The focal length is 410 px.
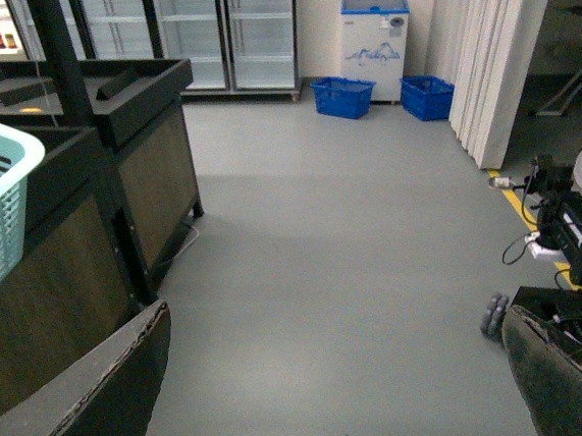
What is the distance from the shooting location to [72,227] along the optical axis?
944 millimetres

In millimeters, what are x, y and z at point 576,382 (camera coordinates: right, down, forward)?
(54, 31, 73)

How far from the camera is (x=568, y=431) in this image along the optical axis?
0.08 meters

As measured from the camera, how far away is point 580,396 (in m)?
0.07

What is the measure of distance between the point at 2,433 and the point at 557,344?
9.9 cm

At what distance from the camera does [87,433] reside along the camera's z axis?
68 millimetres

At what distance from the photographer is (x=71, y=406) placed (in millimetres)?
66

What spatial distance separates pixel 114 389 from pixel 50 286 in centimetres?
94.2

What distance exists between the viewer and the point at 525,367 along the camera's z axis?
0.09 m

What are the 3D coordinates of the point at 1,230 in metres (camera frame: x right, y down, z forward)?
(-0.306, 0.014, 0.435)

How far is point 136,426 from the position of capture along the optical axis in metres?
0.08

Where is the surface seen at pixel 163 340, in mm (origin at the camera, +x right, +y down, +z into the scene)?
(-30, 29, 94)

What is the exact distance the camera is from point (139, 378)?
0.08m

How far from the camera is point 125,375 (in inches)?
3.08

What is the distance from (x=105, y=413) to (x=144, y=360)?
0.52 inches

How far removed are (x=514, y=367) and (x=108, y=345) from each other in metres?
0.09
